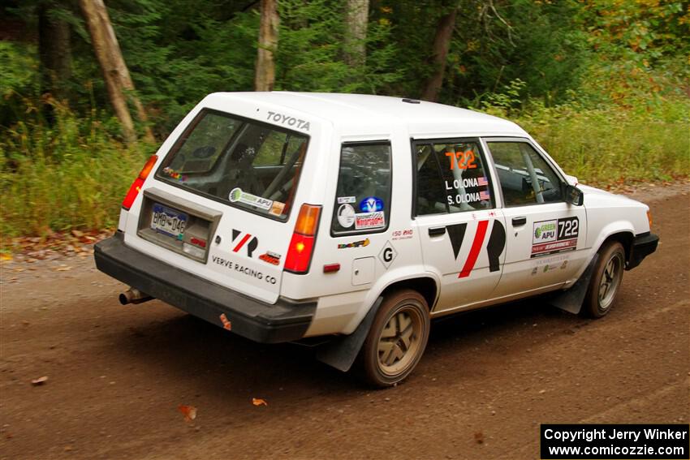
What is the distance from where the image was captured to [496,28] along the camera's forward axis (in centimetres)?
1802

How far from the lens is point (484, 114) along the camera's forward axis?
6.41m

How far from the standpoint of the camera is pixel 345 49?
13633mm

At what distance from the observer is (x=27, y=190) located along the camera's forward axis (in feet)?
26.9

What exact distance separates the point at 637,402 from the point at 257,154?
3.16m

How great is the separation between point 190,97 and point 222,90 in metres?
0.54

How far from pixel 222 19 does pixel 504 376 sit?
400 inches

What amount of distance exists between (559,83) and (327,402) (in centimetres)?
1500

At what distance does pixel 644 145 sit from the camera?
49.5 ft

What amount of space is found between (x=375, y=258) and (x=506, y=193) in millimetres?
1562

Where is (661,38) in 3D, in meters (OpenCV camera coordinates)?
(11.71, -7.09, 28.44)

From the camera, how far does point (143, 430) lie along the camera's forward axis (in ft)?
14.5

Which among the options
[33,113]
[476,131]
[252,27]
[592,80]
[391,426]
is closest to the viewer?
[391,426]

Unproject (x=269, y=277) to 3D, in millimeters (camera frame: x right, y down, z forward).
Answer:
(-457, 288, 4621)

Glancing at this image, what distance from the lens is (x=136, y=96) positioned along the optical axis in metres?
10.9

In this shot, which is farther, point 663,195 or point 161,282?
point 663,195

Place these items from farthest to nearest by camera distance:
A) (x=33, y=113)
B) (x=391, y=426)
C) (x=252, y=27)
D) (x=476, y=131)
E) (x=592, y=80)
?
(x=592, y=80) > (x=252, y=27) > (x=33, y=113) > (x=476, y=131) > (x=391, y=426)

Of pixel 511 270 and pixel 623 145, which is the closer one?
pixel 511 270

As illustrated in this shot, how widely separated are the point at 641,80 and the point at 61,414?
21.3 m

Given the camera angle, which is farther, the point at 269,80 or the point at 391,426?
the point at 269,80

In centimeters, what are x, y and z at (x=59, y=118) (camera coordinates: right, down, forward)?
(-340, -134, 916)

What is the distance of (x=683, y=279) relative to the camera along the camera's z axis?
8.53 m

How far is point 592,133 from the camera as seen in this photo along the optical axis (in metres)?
14.5
